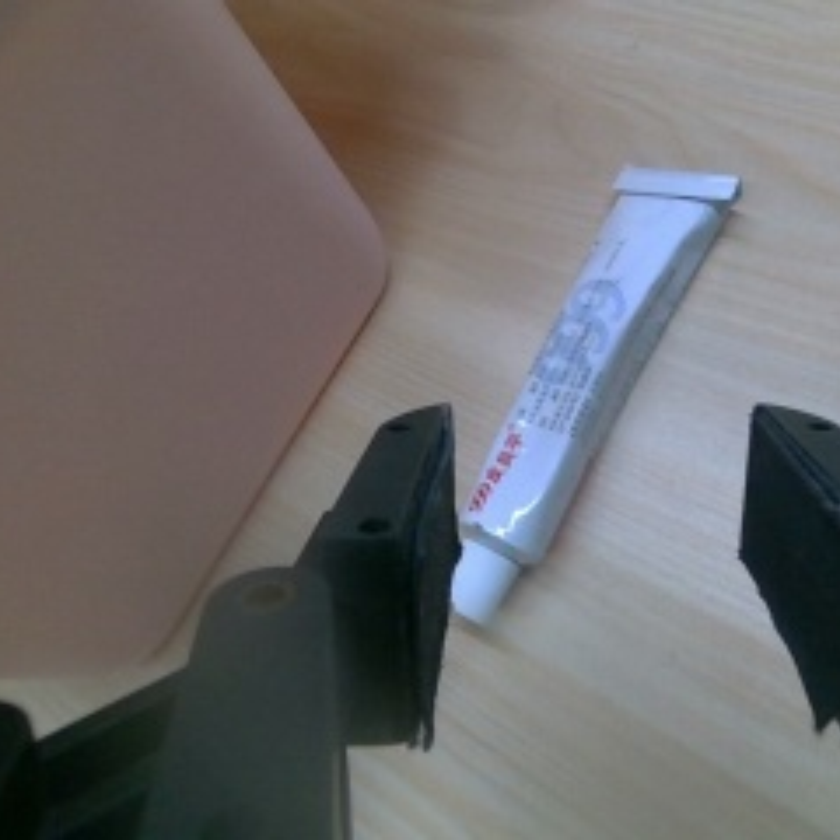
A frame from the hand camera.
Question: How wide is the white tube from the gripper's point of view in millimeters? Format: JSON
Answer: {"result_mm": 24}

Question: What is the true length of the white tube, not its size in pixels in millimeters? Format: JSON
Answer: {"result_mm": 126}

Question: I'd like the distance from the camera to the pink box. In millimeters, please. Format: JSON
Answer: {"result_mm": 136}

